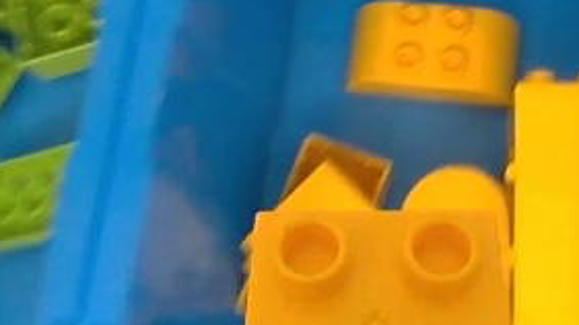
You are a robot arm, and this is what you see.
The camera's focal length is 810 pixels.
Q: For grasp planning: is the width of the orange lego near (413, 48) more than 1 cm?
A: Yes
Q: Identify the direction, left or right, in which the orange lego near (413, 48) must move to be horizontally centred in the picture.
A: Left
